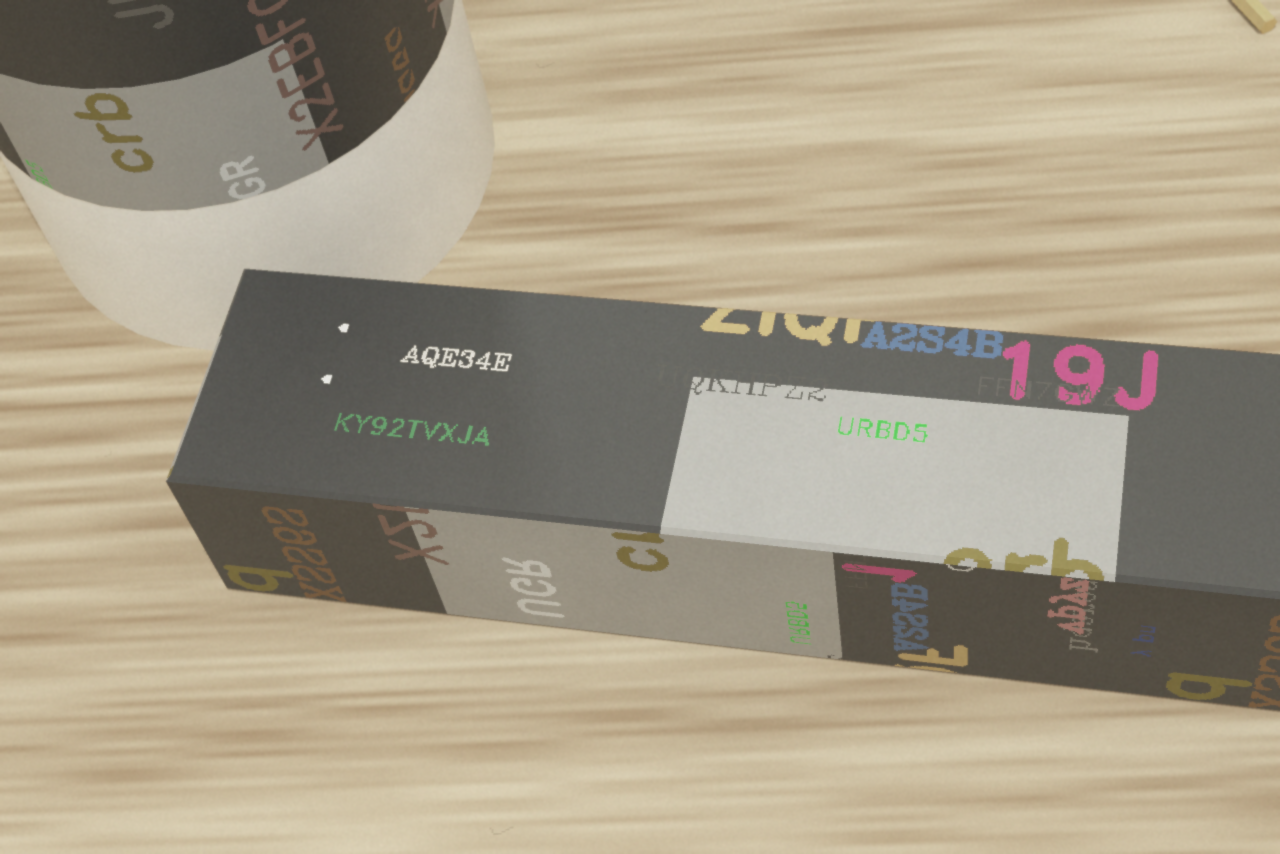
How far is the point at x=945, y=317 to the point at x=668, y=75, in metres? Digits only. 0.080
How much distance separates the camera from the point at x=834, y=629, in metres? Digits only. 0.328
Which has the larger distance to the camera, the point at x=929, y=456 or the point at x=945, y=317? point at x=945, y=317
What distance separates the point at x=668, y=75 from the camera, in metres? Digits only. 0.411
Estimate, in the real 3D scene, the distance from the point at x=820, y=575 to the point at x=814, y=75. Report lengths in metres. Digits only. 0.129
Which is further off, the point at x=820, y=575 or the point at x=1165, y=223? point at x=1165, y=223
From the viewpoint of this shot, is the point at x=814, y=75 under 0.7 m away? Yes.
